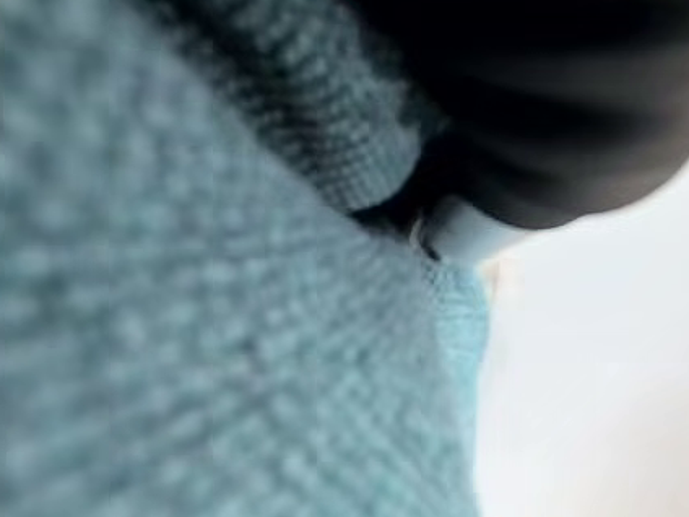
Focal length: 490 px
> More than 0.08 m between the camera and the blue weave at column 90, row 332?
nope
> Could you estimate how far the dark cover at column 576, row 23 is from the camera?
about 0.044 m
> Does point column 452, row 124 sit beyond the 0.028 m mark from the camera?
yep
> Between point column 70, row 251 and point column 390, row 334, which is nearer the lens?
point column 70, row 251
